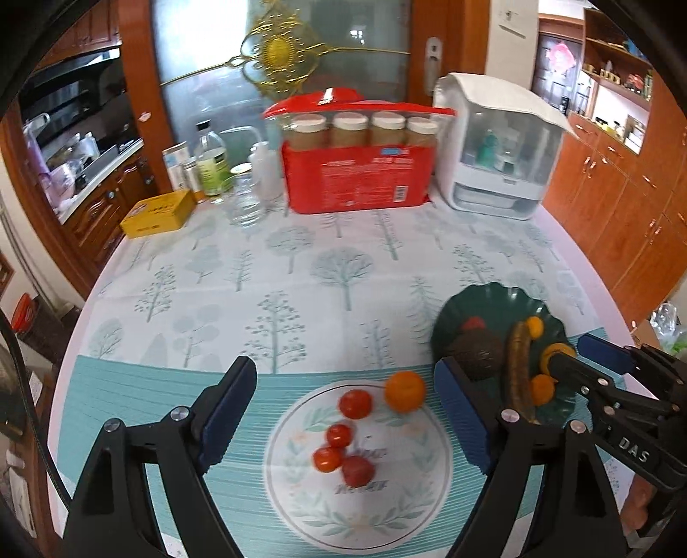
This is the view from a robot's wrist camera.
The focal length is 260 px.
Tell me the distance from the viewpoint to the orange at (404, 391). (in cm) ~25.0 centimeters
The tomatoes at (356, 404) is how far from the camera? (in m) ~0.251 meters
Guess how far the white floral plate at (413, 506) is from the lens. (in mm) ~196 millimeters
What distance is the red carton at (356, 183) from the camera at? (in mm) ~449 millimeters
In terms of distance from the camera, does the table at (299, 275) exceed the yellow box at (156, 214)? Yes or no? no
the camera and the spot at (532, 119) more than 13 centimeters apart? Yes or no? yes
